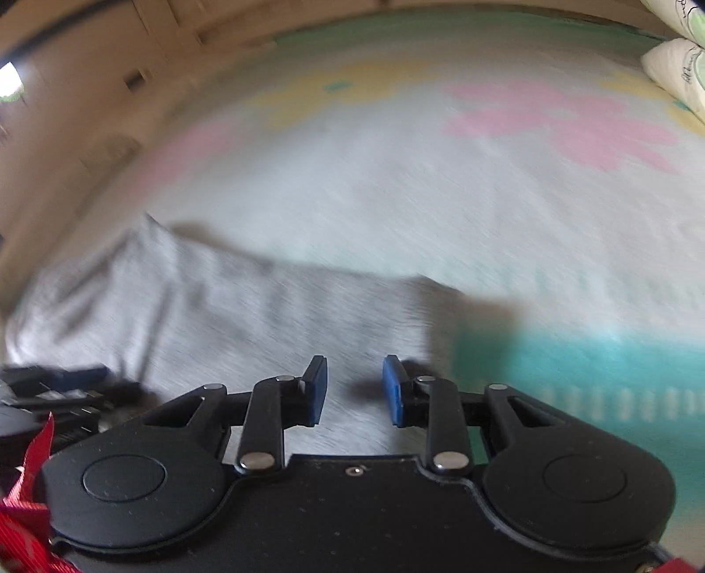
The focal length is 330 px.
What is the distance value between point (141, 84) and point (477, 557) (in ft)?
4.863

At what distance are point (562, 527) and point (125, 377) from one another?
0.320 metres

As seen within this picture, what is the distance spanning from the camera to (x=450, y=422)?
2.82 inches

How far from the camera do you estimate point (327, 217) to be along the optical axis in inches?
12.39

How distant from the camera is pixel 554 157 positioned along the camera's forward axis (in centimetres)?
28.7

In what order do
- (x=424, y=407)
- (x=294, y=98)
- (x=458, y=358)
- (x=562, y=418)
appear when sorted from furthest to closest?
1. (x=294, y=98)
2. (x=458, y=358)
3. (x=424, y=407)
4. (x=562, y=418)

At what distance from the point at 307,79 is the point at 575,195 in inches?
23.61

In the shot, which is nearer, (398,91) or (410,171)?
(410,171)

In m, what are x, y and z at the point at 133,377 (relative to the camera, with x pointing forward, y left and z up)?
(0.235, 0.198, -0.073)

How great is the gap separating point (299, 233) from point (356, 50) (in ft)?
2.092

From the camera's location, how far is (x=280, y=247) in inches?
12.10

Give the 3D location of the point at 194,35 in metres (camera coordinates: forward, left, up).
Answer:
(0.870, 0.638, 1.018)

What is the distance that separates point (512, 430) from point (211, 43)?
144.6cm

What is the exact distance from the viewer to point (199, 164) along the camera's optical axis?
0.491 m

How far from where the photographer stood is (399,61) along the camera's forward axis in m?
0.542

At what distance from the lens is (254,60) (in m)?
0.894

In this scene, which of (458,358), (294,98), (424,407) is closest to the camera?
(424,407)

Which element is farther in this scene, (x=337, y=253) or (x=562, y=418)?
(x=337, y=253)

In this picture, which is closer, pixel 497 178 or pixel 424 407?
pixel 424 407

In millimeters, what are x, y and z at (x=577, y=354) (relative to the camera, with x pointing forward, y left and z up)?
(176, -142, -39)

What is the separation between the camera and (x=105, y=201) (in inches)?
23.03

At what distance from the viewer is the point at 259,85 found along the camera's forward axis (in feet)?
2.209

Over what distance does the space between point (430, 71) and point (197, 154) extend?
450mm
